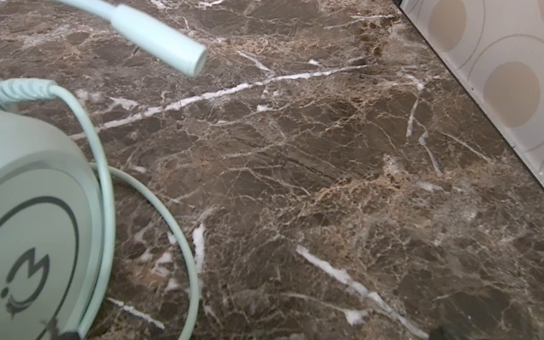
[INFO] nearer item, pixel (23, 33) vs pixel (303, 320): Pixel (303, 320)
[INFO] deeper of pixel (111, 308) and pixel (68, 310): Pixel (111, 308)
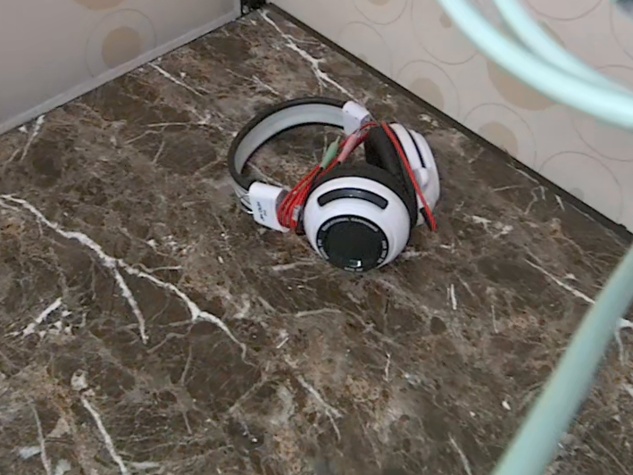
[INFO] nearer item, pixel (468, 287) vs pixel (282, 108): Pixel (468, 287)
[INFO] deeper of pixel (38, 423) and pixel (7, 210): Pixel (7, 210)
